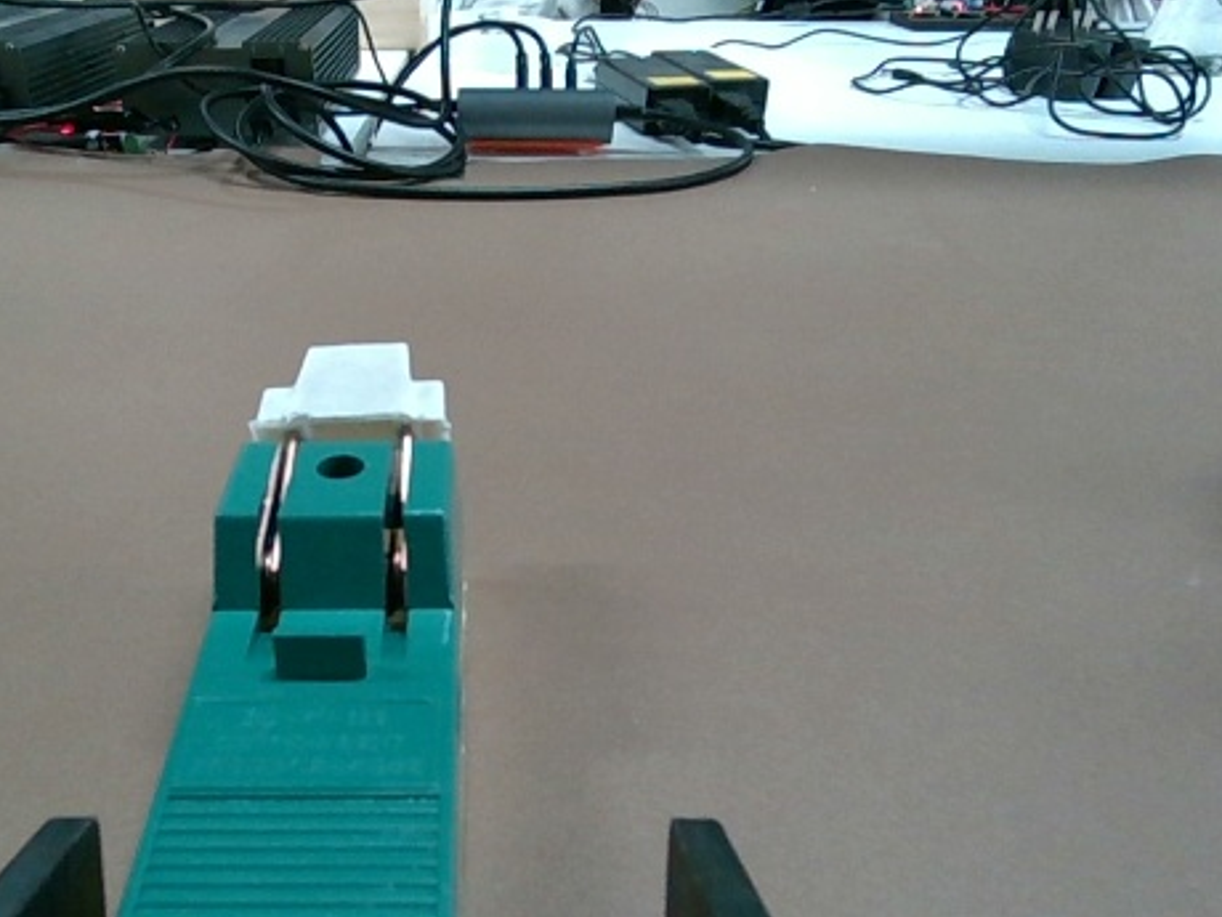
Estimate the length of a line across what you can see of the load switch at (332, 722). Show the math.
Physical size: about 4.3 cm
Edge pixels: (179, 720), (461, 724)
Size in the image = sqrt((461 - 179)^2 + (724 - 720)^2) = 282 px
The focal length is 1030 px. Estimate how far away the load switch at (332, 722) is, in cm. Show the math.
Distance = focal length * physical size / size in the image = 1030 * 4.3 / 282 = 15.7 cm
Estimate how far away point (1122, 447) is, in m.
0.291
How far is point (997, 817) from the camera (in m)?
0.179
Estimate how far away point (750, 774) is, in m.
0.188
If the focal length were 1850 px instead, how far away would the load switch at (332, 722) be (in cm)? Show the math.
Distance = focal length * physical size / size in the image = 1850 * 4.3 / 282 = 28.2 cm
